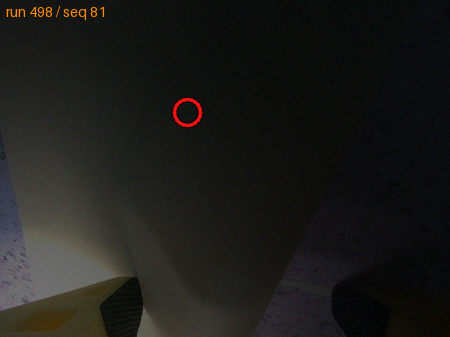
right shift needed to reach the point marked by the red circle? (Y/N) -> N
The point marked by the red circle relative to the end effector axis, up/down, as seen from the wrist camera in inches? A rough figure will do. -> Just 2 inches up.
